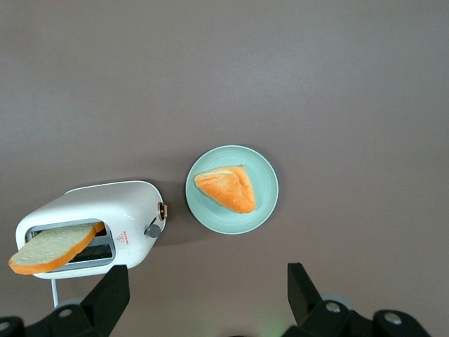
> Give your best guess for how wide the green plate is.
203 mm
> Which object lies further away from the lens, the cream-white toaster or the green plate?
the green plate
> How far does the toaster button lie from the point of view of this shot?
469 mm
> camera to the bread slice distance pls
415 mm
